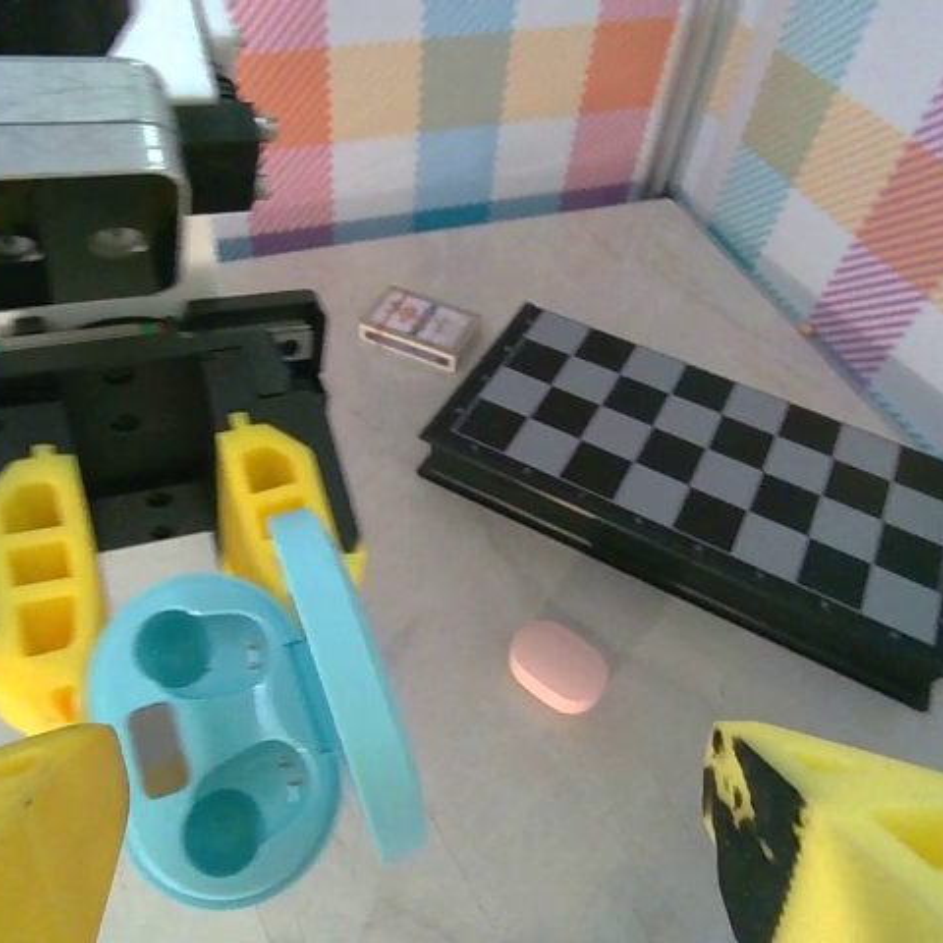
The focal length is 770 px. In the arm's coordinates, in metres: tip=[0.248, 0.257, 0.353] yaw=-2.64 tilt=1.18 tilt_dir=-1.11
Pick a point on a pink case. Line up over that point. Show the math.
Pink case: at (554, 663)
Where the gripper would land: (403, 822)
Gap right in the picture ≈ 0.109 m
Gap up in the picture ≈ 0.178 m
Picture right, in the arm's axes = (cos(yaw), sin(yaw)) = (cos(-2.64), sin(-2.64)) = (-0.877, -0.481)
Picture up, in the arm's axes = (-sin(yaw), cos(yaw)) = (0.481, -0.877)
Move = gap right × picture right + gap up × picture up = 0.109 × (-0.877, -0.481) + 0.178 × (0.481, -0.877) = (-0.010, -0.209) m
New position = tip + move = (0.248, 0.257) + (-0.010, -0.209) = (0.238, 0.048) m
Distance to move = √((-0.010)² + (-0.209)²) = 0.209 m
Lined up already (within 0.02 m)? 0.209 ≥ 0.02, so no
